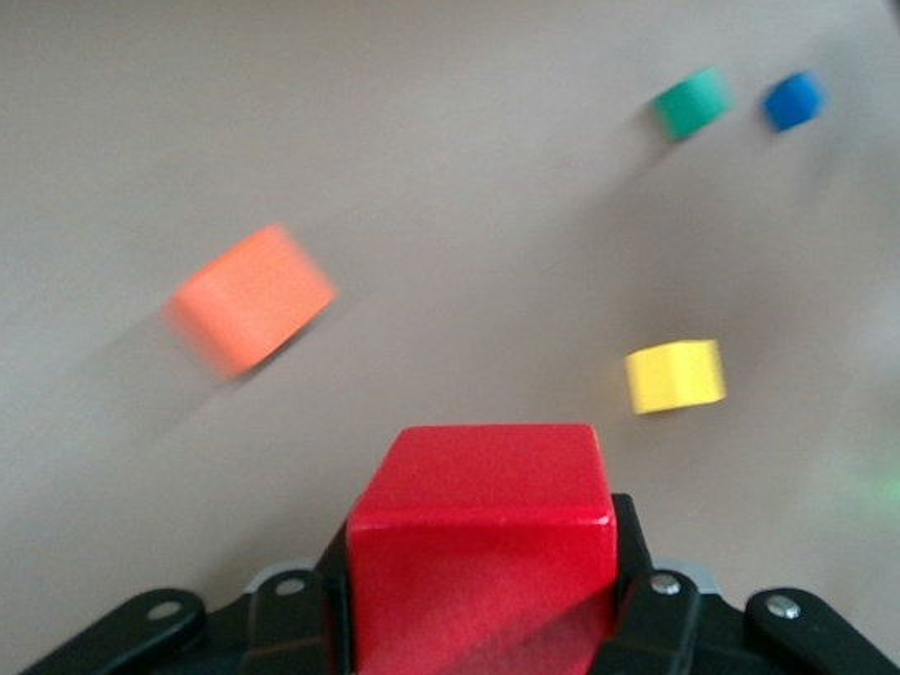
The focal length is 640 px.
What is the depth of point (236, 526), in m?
0.324
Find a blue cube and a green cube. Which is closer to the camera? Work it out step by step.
Blue cube: pixel (796, 98), depth ≈ 78.8 cm
Green cube: pixel (696, 101), depth ≈ 62.8 cm
Comparison: 62.8 < 78.8
Answer: green cube
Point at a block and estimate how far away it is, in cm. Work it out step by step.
Location: (483, 526)
Edge pixels: (348, 549), (615, 549)
Size in the image = 615 - 348 = 267 px
Real size ≈ 4.7 cm
Distance = focal length * real size / size in the image = 640 * 4.7 / 267 = 11.3 cm
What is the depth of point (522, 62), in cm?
55.9
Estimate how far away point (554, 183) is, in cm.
54.2
